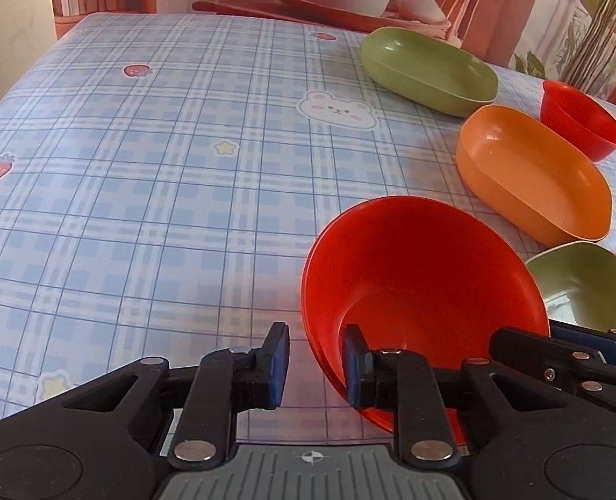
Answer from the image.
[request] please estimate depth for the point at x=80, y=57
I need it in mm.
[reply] Depth: 329 mm.
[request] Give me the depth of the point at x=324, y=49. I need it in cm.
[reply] It's about 39.2 cm away.
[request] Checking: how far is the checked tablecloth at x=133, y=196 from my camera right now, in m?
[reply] 0.231 m.
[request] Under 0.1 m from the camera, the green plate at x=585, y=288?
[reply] No
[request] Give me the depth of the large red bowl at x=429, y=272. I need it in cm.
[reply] Roughly 19.6 cm.
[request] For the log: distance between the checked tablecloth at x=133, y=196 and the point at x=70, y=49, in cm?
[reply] Best guess: 26.1 cm.
